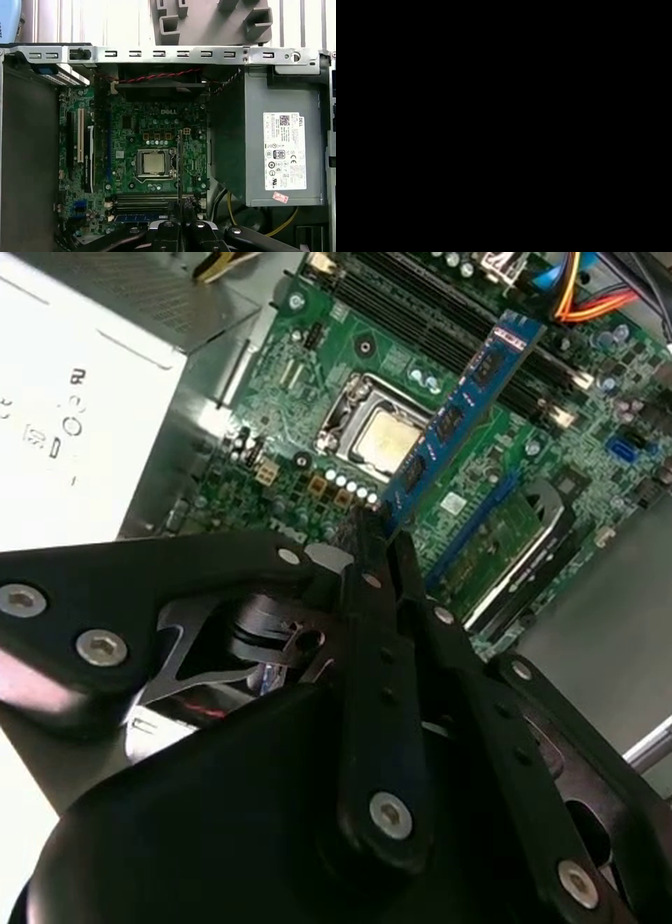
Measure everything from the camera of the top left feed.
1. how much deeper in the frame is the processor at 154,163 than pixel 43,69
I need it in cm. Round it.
13 centimetres.
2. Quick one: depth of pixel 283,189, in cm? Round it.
21 centimetres.
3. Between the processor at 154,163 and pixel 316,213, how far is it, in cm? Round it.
22 centimetres.
